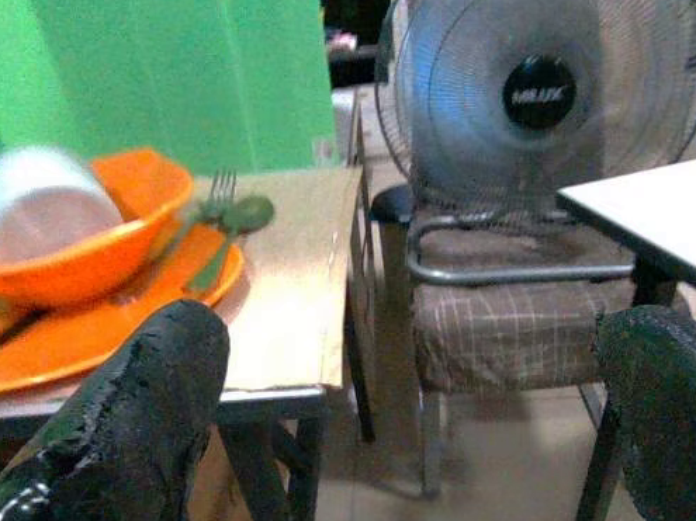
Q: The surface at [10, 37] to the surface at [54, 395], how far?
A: 15.6 inches
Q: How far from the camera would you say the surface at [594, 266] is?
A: 31.4 inches
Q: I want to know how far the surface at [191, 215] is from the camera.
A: 18.7 inches
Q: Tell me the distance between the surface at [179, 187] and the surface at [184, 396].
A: 13.6 inches
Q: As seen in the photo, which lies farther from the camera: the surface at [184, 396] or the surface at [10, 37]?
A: the surface at [10, 37]
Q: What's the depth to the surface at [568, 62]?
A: 28.6 inches
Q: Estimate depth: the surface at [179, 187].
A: 16.0 inches
